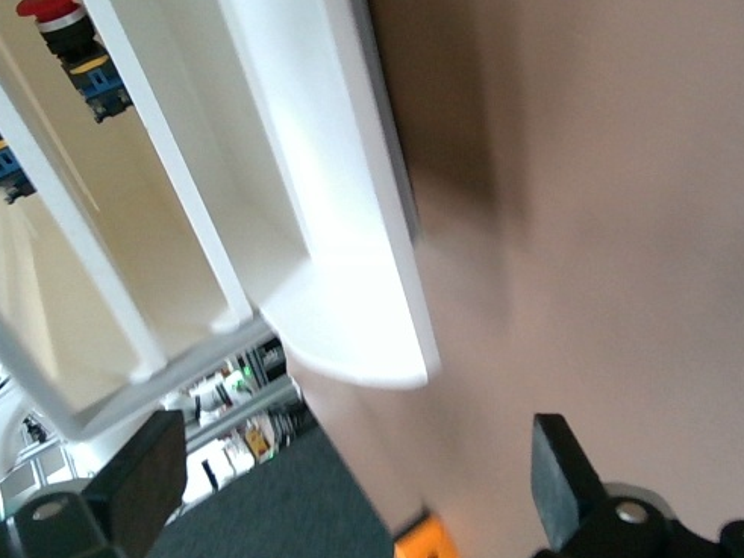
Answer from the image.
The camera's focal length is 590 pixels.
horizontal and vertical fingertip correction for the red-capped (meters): left by 0.183 and up by 0.170
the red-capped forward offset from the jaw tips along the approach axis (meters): 0.177
